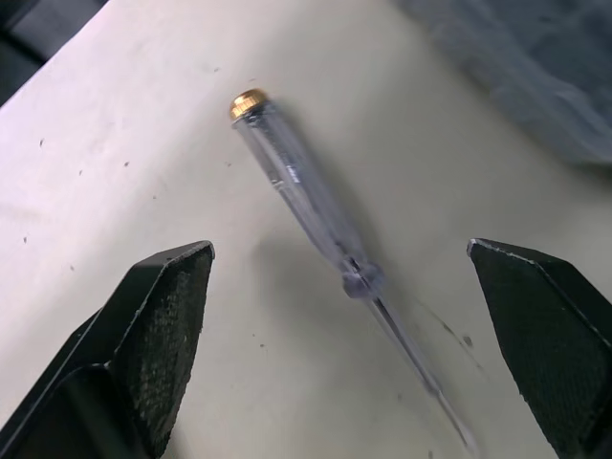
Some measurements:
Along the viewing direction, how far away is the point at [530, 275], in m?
It's 0.074 meters away.
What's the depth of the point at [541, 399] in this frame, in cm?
Approximately 7.2 centimeters.
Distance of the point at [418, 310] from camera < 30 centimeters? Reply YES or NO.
YES
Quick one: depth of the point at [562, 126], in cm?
Estimated at 9.8 centimeters.
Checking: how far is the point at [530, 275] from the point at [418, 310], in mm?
43 millimeters
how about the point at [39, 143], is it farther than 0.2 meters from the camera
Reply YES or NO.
NO
